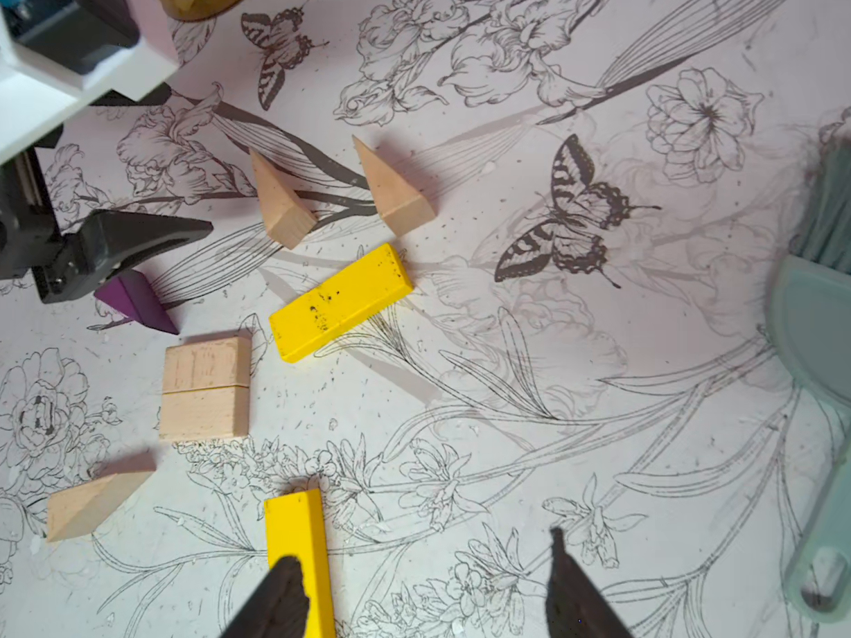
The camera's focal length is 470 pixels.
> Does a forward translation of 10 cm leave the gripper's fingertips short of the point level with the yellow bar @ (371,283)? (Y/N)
Y.
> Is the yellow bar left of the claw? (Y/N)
Y.
